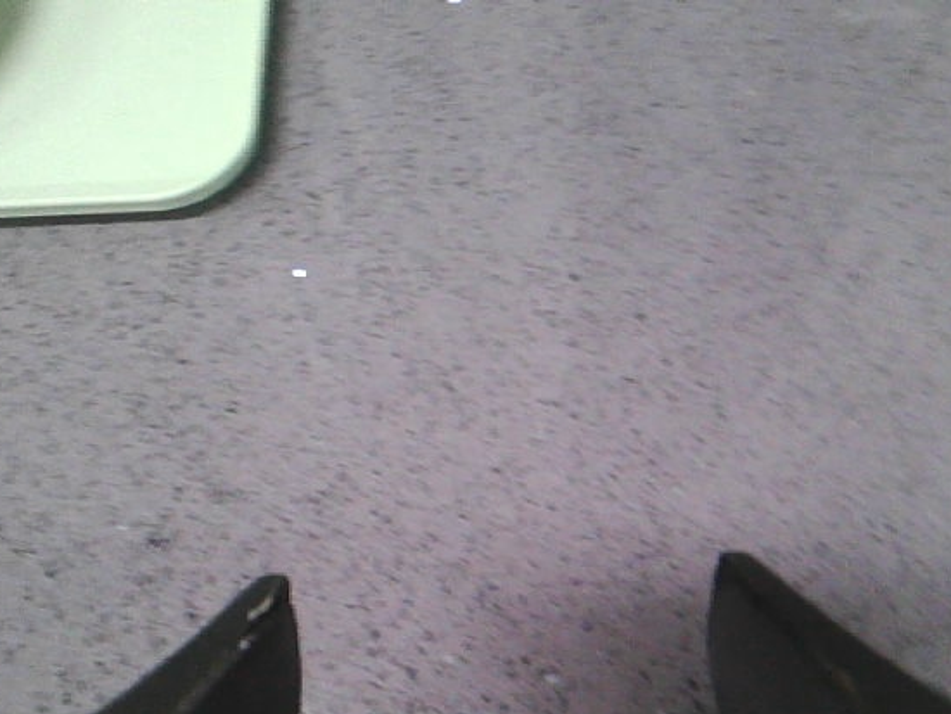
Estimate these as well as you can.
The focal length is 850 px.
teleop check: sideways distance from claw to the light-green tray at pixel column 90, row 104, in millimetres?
160mm left.

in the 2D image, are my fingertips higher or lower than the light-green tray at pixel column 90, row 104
Lower.

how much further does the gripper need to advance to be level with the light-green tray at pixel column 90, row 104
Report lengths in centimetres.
Approx. 24.8cm.

